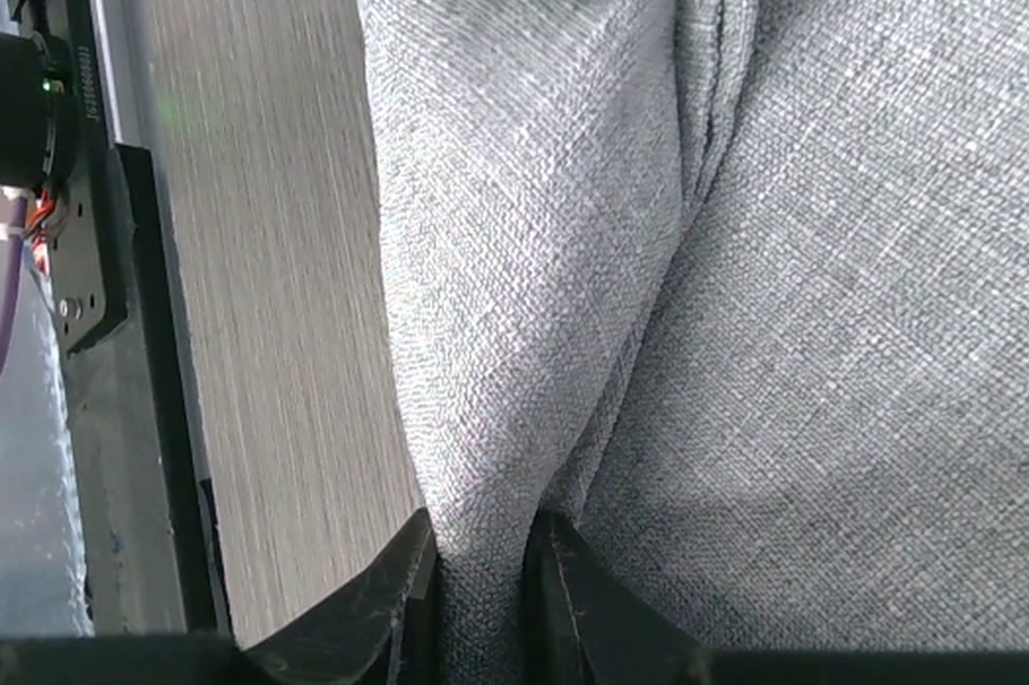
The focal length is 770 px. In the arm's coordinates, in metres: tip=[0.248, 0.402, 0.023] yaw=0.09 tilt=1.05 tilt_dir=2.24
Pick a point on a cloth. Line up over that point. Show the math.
Cloth: pixel (762, 258)
Spot straight below the gripper: (532, 524)
Gap right in the image ≈ 0.049 m
Gap up in the image ≈ 0.048 m
Image right, in the arm's axes = (cos(yaw), sin(yaw)) = (cos(0.09), sin(0.09)) = (0.996, 0.090)
Image up, in the arm's axes = (-sin(yaw), cos(yaw)) = (-0.090, 0.996)
Move = gap right × image right + gap up × image up = 0.049 × (0.996, 0.090) + 0.048 × (-0.090, 0.996) = (0.044, 0.052) m
Goal = tip + move = (0.248, 0.402) + (0.044, 0.052) = (0.292, 0.454) m
Length of the move = √(0.044² + 0.052²) = 0.068 m
Lined up already (within 0.02 m)? 0.068 ≥ 0.02, so no
